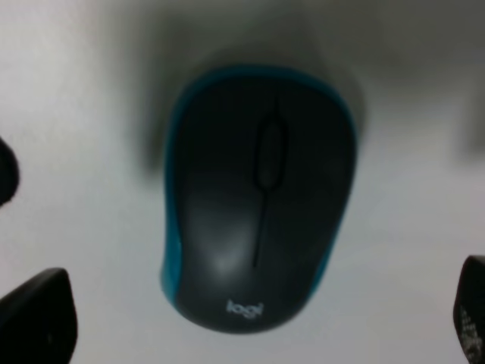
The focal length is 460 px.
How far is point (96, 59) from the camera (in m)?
0.14
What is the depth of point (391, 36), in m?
0.14
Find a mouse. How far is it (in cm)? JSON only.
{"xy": [261, 147], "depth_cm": 12.5}
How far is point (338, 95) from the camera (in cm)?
13.5
